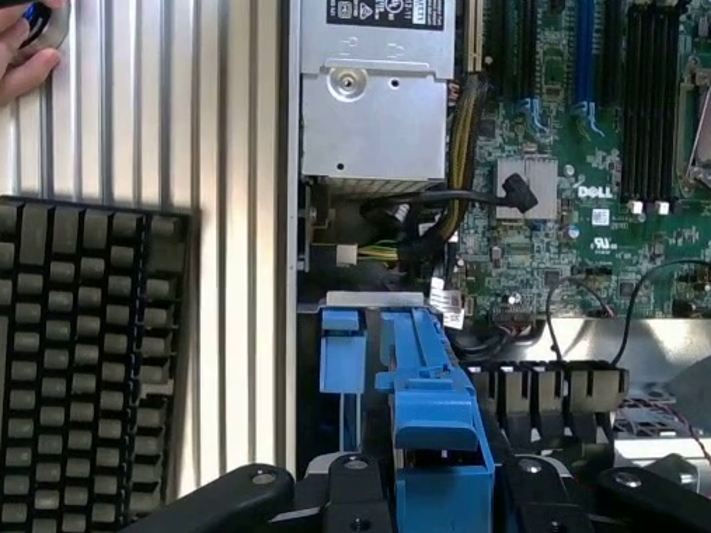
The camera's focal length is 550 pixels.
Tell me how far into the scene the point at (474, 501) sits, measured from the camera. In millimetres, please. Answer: It's about 111 millimetres away.
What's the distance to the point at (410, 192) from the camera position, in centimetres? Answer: Looks like 30.3 centimetres.
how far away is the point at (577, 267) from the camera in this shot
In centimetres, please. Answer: The depth is 39.9 centimetres.
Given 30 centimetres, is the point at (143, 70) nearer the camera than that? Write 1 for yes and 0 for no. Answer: 0
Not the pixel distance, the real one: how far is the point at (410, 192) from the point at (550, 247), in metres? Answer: It comes to 0.149 metres.
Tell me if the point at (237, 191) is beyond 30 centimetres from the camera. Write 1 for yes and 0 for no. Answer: 1
